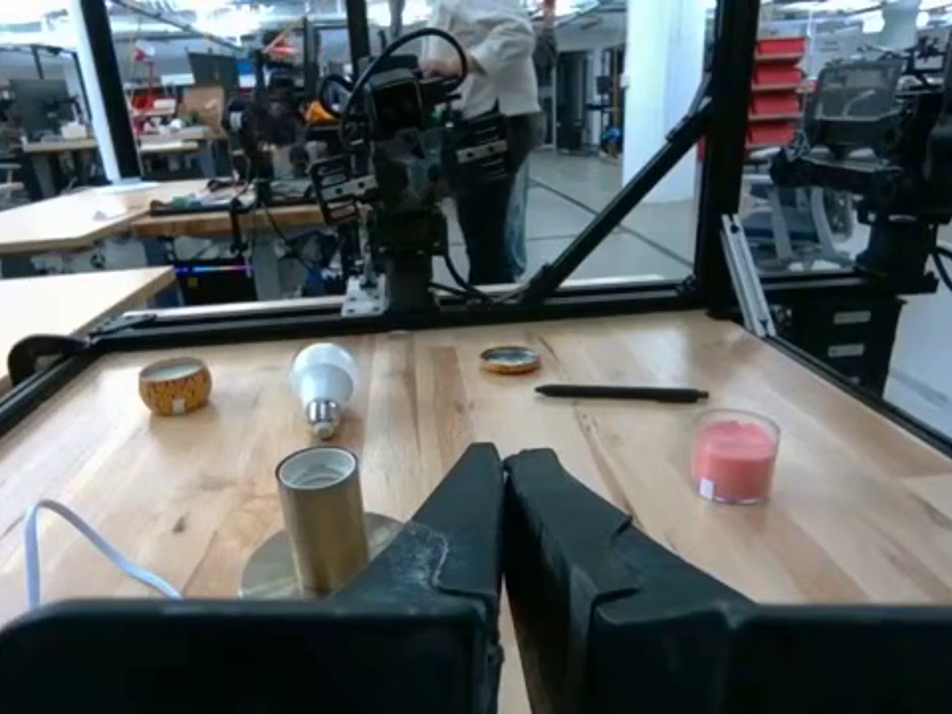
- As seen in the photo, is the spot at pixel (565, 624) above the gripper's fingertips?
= no
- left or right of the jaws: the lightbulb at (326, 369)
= left
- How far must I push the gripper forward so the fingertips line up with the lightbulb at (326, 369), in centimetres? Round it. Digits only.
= 40
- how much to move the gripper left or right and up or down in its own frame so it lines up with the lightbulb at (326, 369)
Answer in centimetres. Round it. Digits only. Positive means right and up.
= [-11, -13]
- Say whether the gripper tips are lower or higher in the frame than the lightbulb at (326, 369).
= lower
